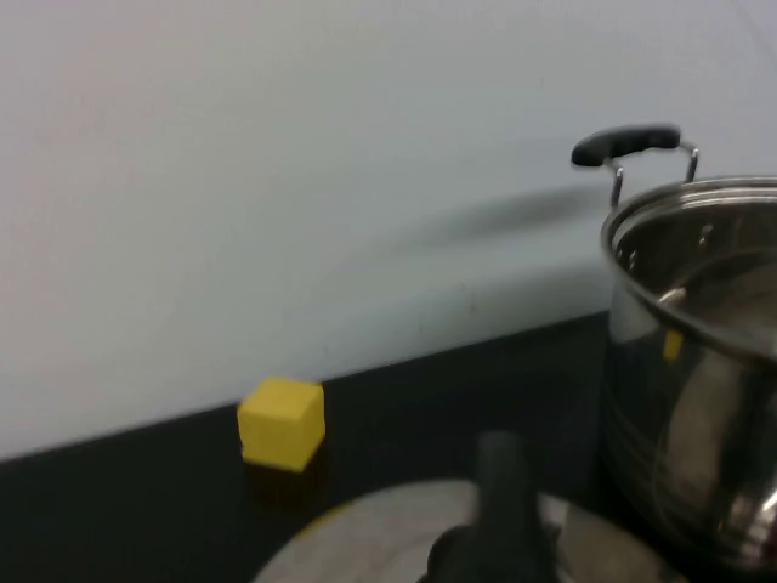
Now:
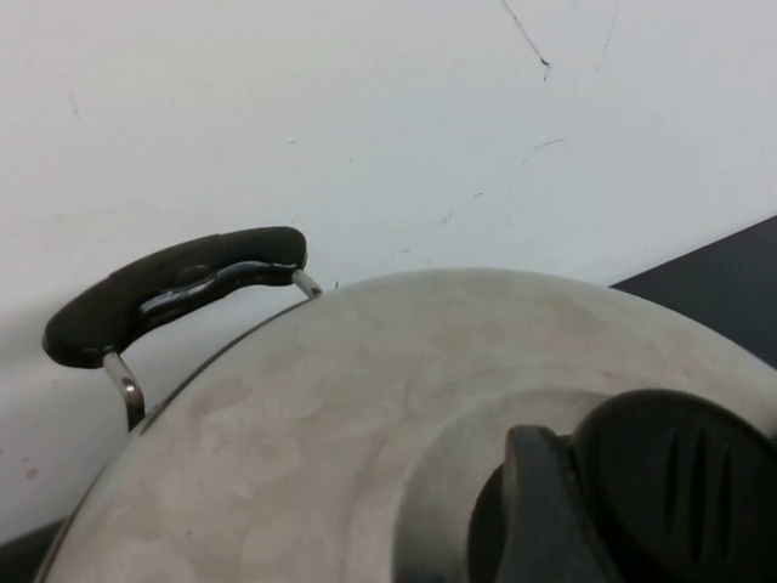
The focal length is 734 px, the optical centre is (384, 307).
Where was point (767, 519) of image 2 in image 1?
on the gripper
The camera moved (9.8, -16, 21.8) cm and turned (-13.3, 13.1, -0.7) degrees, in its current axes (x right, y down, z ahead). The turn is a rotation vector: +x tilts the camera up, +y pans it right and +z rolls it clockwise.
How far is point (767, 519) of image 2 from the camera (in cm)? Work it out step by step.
In image 1: it moves with the camera, so can't triangulate
Estimated depth ~ 10.5 cm
